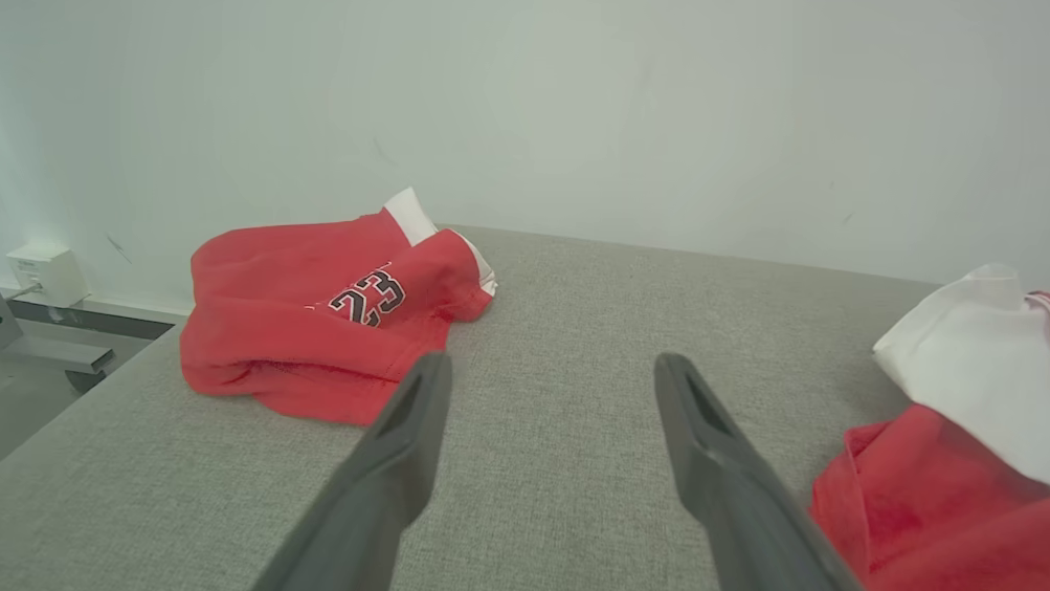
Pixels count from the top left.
farther from viewpoint the bundled jersey at pixel <1010, 502> vs the wall socket at pixel <43, 264>	The wall socket
the wall socket at pixel <43, 264> width	9.2 cm
the garment at pixel <262, 348> camera depth	24.3 cm
